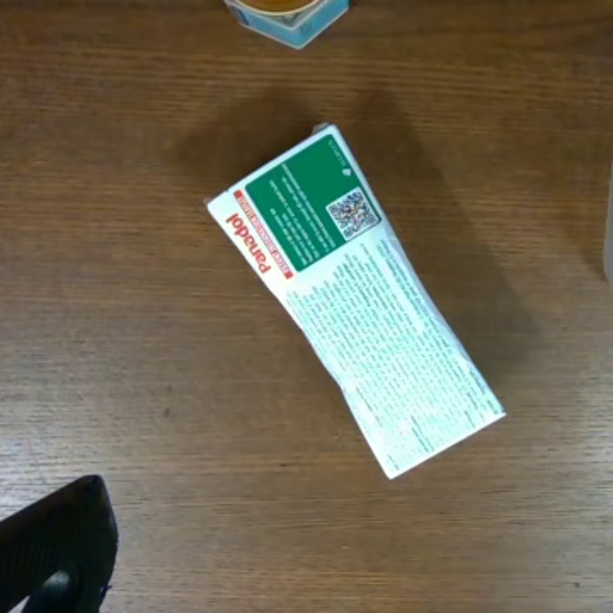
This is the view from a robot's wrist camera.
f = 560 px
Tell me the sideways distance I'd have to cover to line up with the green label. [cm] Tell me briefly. 2.5 centimeters left.
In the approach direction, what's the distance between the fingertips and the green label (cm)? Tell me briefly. Approx. 11.2 centimeters.
